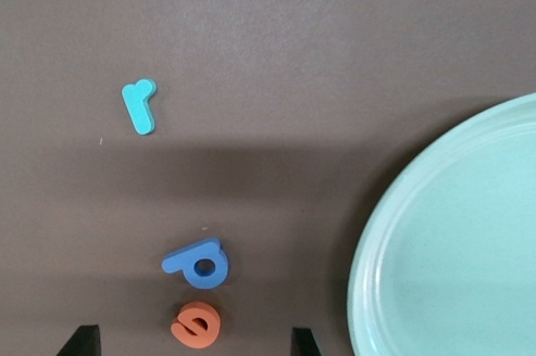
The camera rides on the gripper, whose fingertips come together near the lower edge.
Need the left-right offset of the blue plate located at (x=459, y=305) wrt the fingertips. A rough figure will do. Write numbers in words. five inches right
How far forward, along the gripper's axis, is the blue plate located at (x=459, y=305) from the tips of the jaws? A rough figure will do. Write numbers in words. two inches
